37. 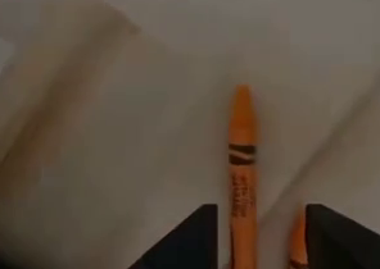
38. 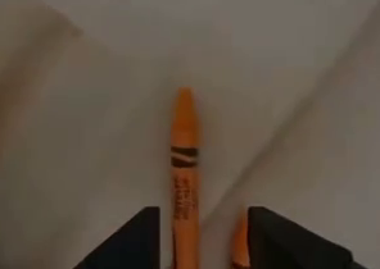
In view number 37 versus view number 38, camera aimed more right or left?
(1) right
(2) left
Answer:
(2) left
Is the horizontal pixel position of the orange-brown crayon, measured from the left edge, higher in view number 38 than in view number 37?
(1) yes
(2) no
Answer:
(2) no
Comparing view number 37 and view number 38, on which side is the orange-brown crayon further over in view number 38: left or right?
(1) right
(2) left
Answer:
(2) left
